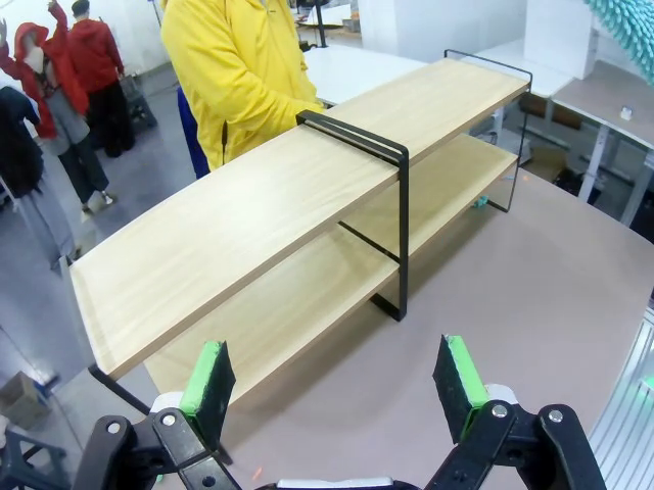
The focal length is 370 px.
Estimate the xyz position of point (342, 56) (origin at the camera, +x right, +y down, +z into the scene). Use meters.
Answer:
(0.086, -1.041, 1.805)

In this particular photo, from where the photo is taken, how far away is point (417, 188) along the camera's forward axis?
0.689 meters

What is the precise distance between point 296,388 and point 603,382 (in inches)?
22.38

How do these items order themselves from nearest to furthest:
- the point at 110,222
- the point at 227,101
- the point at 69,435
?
1. the point at 227,101
2. the point at 69,435
3. the point at 110,222

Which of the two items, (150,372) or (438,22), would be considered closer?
(150,372)

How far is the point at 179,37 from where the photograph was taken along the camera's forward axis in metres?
0.572

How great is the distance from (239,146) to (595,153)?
1.553 m

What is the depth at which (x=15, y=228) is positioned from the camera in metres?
2.613

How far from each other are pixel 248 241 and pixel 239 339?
19.6 cm

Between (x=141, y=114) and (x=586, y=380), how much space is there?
3.946m

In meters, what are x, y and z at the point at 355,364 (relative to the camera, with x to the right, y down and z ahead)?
(0.050, 0.203, 0.635)

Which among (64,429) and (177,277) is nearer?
(177,277)

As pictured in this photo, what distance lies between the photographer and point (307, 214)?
16.02 inches

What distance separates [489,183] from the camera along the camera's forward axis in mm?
674

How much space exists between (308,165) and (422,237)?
0.242 m

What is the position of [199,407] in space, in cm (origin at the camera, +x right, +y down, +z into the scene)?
(-3.9, 4.9, 10.3)

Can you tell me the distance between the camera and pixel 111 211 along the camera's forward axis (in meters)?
2.328

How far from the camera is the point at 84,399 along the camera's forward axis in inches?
56.20

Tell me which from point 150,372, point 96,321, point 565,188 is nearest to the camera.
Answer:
point 96,321

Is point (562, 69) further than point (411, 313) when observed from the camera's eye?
Yes

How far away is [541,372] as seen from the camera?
558 millimetres

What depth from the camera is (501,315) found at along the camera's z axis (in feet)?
2.140

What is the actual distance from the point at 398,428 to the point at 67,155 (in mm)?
2501
